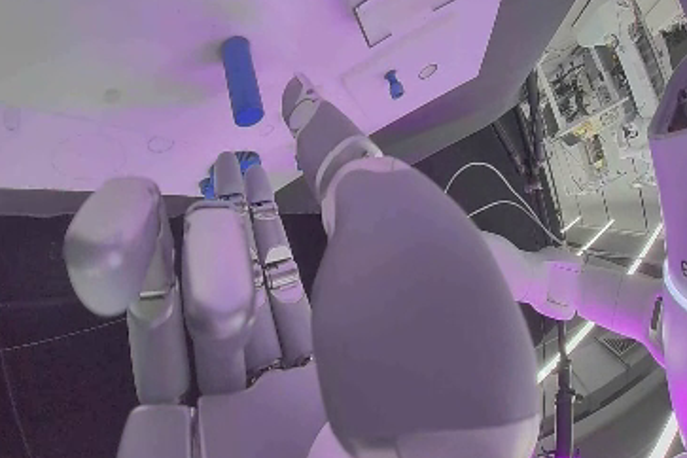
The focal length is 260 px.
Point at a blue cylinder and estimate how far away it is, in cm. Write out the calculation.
Location: (235, 52)
Opposite edges: (233, 37), (251, 126)
Size in the image = sqrt((251 - 233)**2 + (126 - 37)**2) = 91 px
Actual size ~ 4.5 cm
Distance from the camera = focal length * actual size / size in the image = 260 * 4.5 / 91 = 12.9 cm
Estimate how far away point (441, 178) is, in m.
0.74
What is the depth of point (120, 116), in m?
0.13
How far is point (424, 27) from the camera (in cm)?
18.3
